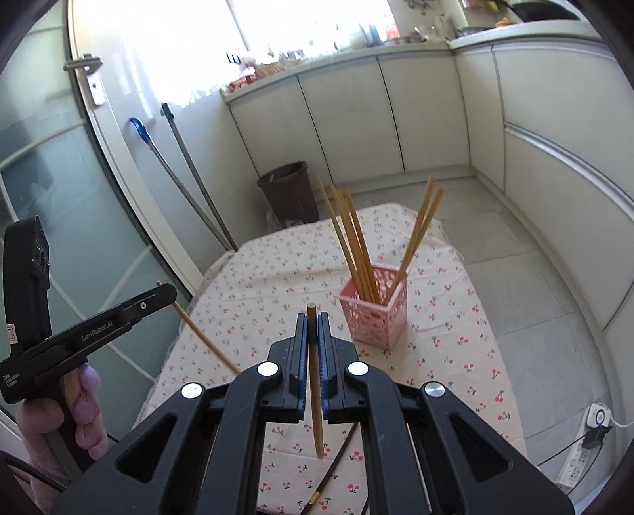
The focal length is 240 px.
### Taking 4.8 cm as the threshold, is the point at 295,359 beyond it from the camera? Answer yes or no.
Yes.

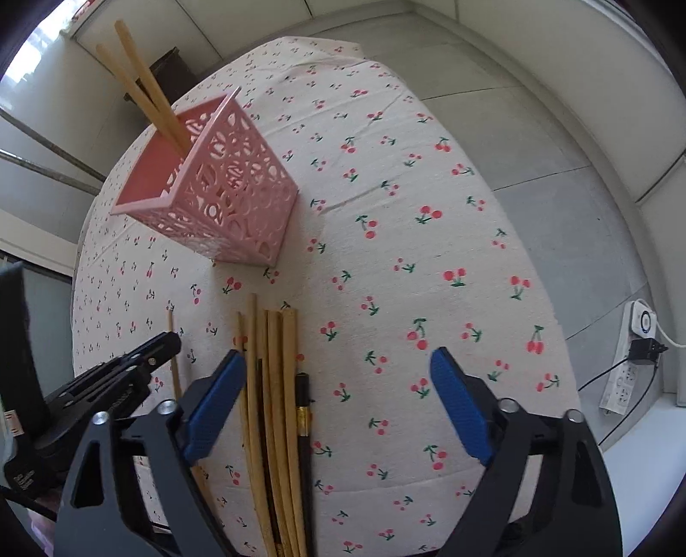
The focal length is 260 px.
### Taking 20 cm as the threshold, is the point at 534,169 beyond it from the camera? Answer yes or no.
Yes.

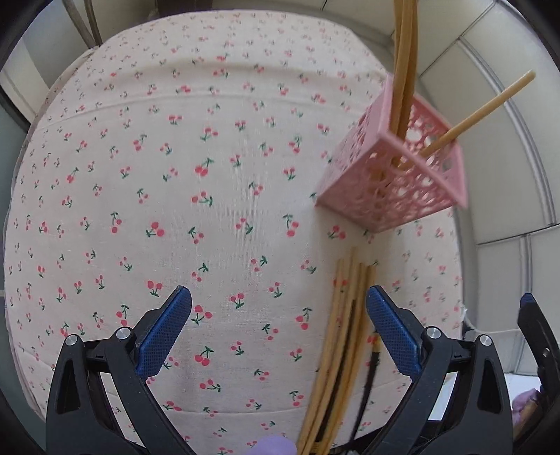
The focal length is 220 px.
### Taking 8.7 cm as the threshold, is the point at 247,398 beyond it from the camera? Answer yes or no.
Yes.

